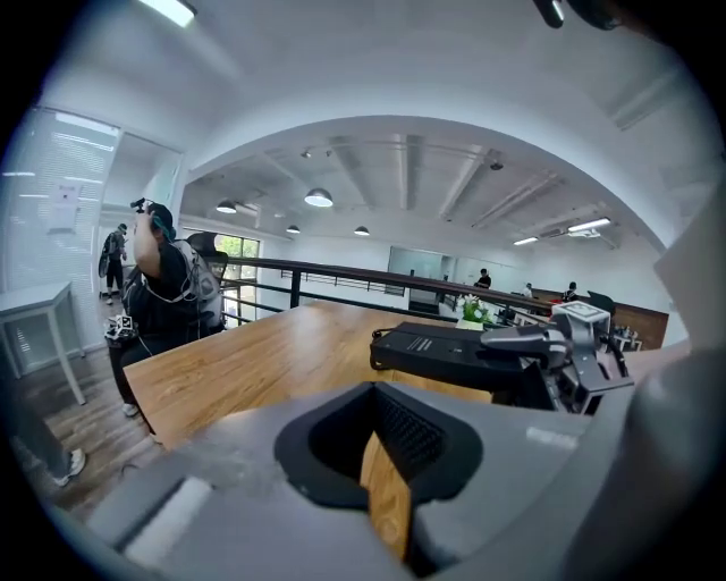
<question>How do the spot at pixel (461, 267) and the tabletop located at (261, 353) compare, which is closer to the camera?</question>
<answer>The tabletop located at (261, 353) is nearer.</answer>
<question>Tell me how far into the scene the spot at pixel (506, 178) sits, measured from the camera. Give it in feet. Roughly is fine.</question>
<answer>The camera is 9 ft from the spot at pixel (506, 178).</answer>
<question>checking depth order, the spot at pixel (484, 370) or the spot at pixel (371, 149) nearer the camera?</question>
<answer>The spot at pixel (484, 370), it seems.</answer>
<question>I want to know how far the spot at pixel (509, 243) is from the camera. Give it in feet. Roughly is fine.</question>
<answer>Around 15 ft.</answer>
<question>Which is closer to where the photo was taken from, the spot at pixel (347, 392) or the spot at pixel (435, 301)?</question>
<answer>The spot at pixel (347, 392) is closer to the camera.</answer>
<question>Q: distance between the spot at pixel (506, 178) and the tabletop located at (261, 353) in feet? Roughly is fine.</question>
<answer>Close to 15 ft.</answer>
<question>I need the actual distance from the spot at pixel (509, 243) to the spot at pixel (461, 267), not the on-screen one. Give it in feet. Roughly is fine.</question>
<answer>Around 6 ft.</answer>
